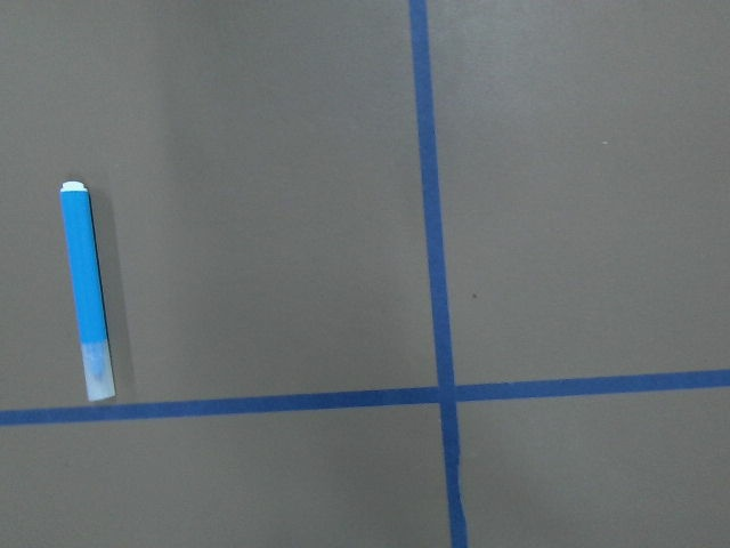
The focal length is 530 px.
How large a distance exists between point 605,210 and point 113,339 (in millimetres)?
313

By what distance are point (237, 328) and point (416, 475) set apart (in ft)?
0.470

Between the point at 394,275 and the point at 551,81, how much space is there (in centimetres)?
14.6

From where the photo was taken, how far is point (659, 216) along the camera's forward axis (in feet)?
0.998

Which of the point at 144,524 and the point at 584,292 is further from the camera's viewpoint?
the point at 144,524

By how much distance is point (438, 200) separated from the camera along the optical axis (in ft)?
1.035

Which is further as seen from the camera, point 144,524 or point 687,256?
point 144,524

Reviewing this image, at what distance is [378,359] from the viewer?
322 millimetres

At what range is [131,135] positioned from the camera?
0.331 m

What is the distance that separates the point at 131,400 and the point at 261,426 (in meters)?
0.086

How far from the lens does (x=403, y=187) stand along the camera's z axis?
317mm

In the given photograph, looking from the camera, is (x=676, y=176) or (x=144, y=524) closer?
(x=676, y=176)

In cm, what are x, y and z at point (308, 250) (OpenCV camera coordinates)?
(-3.5, -1.3, 32.4)

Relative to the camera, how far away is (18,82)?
13.26 inches

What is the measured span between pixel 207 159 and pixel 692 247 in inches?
11.57

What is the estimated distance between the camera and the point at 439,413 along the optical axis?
0.320 m

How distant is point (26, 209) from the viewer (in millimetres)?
339

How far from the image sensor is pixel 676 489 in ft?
1.015

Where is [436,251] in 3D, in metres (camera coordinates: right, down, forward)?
(0.043, -0.012, 0.317)

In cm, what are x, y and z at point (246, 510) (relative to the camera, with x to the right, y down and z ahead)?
(-7.5, 15.1, 33.3)

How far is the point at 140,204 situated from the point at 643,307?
312 millimetres
